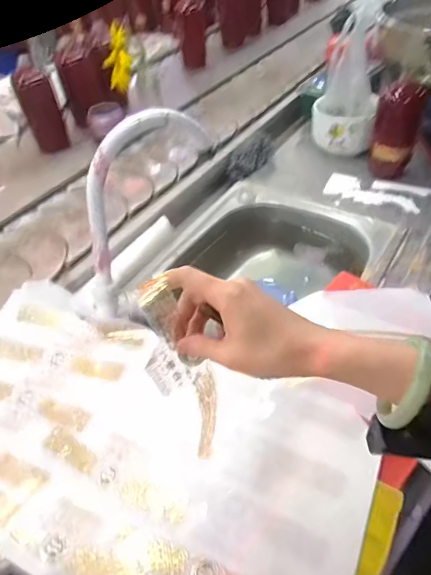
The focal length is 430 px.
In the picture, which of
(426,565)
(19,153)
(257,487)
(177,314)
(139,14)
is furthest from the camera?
(139,14)

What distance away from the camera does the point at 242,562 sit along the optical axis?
40.3cm

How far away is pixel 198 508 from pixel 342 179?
68.9 centimetres

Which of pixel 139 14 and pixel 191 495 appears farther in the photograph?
pixel 139 14

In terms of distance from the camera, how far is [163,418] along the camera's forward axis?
20.10 inches

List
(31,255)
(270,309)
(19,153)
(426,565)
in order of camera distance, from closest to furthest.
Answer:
(270,309)
(31,255)
(426,565)
(19,153)

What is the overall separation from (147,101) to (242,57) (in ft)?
1.58

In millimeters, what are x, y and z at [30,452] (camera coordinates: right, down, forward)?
(-214, 191, 495)

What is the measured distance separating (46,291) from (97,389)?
0.570 feet

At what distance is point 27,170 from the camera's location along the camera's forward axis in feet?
3.11

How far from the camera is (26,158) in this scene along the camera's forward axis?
0.98 meters

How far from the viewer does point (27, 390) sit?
552 millimetres

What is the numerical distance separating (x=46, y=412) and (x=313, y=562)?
345 mm

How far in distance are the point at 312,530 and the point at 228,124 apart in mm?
908

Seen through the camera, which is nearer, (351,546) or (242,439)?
(351,546)

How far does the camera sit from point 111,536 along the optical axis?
42.9 centimetres

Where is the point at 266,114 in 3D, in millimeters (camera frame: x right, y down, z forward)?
(124, -416, 1031)

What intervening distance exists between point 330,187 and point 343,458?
22.60 inches

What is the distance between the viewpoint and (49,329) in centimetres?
61.0

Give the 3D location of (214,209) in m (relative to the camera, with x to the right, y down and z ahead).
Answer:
(-0.002, -0.152, 0.836)

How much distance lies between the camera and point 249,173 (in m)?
0.92

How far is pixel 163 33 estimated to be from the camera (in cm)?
164.6

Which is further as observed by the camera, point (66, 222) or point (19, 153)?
point (19, 153)
